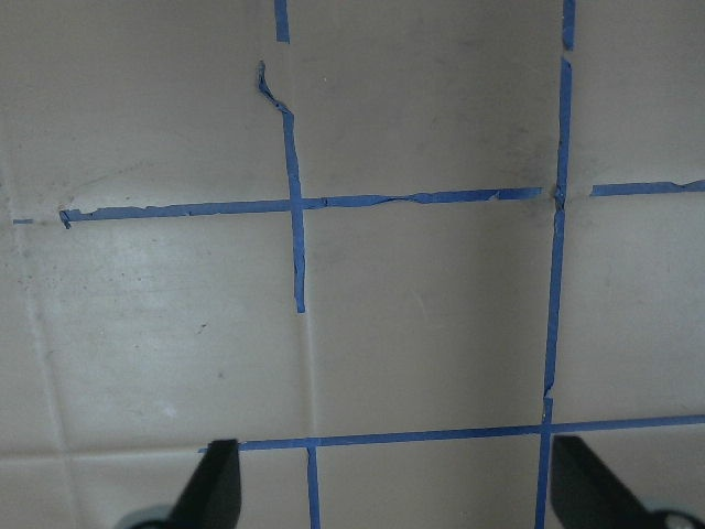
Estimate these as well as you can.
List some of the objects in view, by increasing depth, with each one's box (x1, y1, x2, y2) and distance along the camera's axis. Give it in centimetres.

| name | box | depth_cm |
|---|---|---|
| blue tape strip | [274, 0, 290, 43] | 41.4 |
| blue tape strip | [563, 0, 576, 51] | 42.2 |
| blue tape strip | [590, 180, 705, 197] | 45.9 |
| blue tape strip | [551, 414, 705, 433] | 51.5 |
| blue tape strip | [307, 446, 321, 529] | 51.7 |

